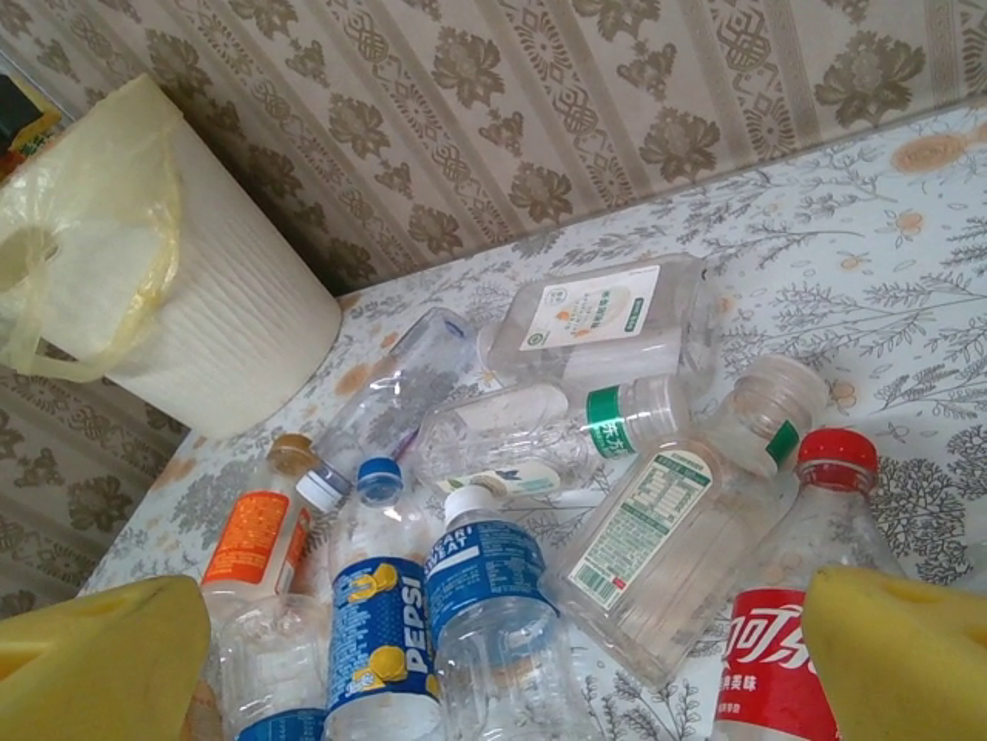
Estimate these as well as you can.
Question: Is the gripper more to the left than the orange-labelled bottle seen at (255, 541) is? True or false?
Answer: False.

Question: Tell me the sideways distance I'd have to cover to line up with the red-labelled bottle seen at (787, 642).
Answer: Right 0.096 m.

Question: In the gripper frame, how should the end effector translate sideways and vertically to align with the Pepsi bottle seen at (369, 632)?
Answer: Left 0.065 m; down 0.175 m.

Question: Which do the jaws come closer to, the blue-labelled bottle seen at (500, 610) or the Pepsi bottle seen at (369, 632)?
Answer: The blue-labelled bottle.

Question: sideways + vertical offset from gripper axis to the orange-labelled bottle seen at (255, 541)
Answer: Left 0.167 m; down 0.211 m.

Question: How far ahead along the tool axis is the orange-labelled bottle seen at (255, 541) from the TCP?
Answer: ~0.258 m.

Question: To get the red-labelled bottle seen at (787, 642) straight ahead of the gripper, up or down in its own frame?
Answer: Down.

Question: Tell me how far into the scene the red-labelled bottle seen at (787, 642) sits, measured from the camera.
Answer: ~0.198 m.

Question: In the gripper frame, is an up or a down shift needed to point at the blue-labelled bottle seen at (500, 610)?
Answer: Down.

